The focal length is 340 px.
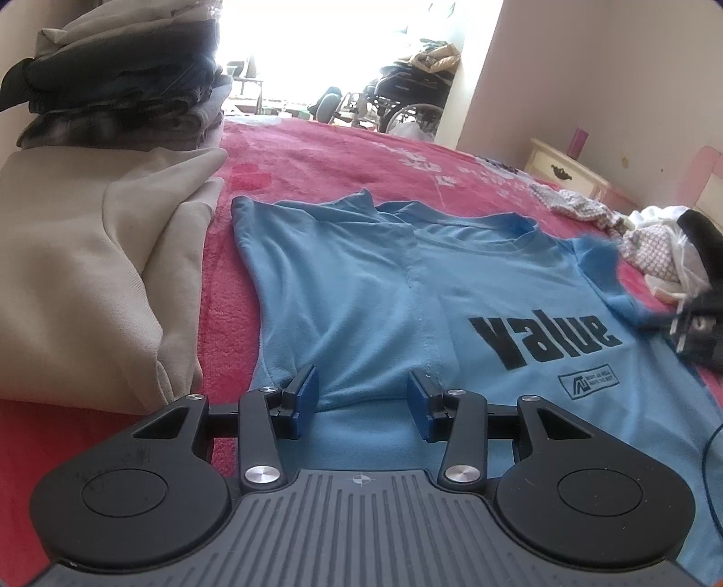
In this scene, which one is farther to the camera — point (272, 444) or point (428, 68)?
point (428, 68)

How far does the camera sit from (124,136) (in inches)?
9.61

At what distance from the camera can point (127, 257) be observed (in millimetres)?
130

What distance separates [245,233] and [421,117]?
1979 mm

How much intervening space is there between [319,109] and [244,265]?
7.307ft

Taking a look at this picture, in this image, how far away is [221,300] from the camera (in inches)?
7.37

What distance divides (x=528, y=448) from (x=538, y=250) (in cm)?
34.6

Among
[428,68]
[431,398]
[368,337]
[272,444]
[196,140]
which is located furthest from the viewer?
[428,68]

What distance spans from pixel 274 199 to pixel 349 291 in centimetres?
15.7

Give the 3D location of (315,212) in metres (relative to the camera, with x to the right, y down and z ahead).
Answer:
(-0.042, -0.074, 0.283)

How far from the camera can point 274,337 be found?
6.50 inches

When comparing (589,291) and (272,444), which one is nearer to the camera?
(272,444)

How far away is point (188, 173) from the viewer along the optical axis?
199mm

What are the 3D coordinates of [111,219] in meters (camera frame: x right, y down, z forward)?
(-0.130, -0.040, 0.134)

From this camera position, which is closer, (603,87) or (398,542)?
(398,542)

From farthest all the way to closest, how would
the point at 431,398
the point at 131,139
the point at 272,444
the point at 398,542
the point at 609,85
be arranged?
the point at 609,85
the point at 131,139
the point at 431,398
the point at 272,444
the point at 398,542

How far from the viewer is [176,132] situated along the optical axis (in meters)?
0.274

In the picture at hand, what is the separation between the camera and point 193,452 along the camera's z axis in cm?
6.4

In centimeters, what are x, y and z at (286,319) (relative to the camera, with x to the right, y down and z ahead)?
(-4.2, 1.2, 17.9)

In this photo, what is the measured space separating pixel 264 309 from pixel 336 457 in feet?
0.296

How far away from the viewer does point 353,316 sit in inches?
7.70

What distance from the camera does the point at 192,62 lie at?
0.236 m

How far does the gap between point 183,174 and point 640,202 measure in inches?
77.41
